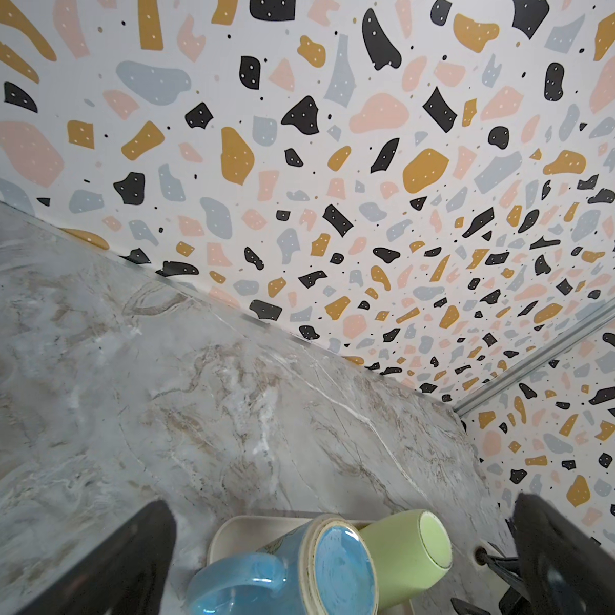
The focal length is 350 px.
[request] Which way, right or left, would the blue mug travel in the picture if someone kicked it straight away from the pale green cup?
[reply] Left.
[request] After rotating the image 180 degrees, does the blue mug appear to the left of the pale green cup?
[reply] No.
